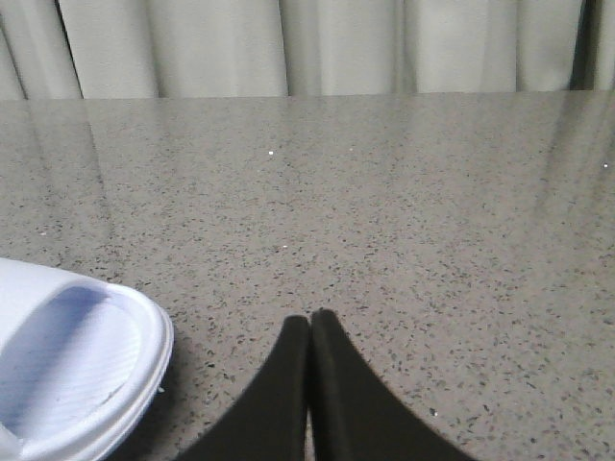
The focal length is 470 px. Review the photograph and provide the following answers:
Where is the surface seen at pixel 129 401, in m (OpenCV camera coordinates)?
(-0.058, 0.058, 0.152)

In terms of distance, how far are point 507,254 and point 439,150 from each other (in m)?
0.169

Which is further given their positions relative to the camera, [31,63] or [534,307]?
[31,63]

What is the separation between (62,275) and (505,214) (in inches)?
10.28

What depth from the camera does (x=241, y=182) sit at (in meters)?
0.368

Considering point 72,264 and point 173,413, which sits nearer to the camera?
point 173,413

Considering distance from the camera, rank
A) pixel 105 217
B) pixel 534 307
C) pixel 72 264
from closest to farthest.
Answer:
pixel 534 307, pixel 72 264, pixel 105 217

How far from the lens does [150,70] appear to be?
0.591 m

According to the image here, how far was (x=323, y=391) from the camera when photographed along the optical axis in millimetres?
81

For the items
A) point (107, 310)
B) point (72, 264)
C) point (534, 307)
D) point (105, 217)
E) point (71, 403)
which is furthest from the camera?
point (105, 217)

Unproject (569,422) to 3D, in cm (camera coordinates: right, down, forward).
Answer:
(9.5, 7.4, 17.4)

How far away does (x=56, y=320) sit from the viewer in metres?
0.186

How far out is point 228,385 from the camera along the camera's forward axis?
19.2 centimetres

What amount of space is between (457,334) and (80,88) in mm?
574

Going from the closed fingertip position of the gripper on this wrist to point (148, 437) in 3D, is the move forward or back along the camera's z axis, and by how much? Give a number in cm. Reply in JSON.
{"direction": "forward", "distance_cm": 5.6}

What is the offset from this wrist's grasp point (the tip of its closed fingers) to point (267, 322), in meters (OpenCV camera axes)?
(-0.022, 0.017, 0.108)

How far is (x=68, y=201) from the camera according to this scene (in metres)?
0.345

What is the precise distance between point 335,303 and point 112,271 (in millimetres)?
128

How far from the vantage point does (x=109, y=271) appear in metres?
0.266

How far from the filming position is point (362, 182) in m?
0.363

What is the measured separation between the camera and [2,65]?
0.590m

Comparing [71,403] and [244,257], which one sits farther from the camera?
[244,257]

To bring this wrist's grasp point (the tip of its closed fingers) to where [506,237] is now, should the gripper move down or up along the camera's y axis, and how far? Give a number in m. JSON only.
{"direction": "up", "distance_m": 0.021}

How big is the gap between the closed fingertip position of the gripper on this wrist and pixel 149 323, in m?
0.093

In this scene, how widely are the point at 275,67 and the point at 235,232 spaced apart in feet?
1.141

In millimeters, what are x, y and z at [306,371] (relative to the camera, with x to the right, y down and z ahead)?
(-1, 28, 86)

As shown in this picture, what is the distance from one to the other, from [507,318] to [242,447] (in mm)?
191
